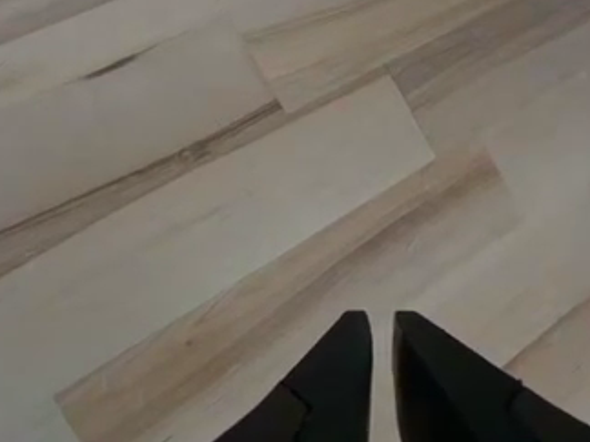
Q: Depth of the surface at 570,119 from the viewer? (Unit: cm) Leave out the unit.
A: 28.0
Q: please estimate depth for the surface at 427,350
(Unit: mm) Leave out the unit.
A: 85
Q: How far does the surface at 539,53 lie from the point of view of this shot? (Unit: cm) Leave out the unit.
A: 27.9
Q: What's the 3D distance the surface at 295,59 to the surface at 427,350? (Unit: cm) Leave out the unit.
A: 17.9
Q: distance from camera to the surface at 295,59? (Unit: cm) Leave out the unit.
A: 24.2
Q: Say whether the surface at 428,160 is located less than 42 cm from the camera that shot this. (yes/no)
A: Yes.
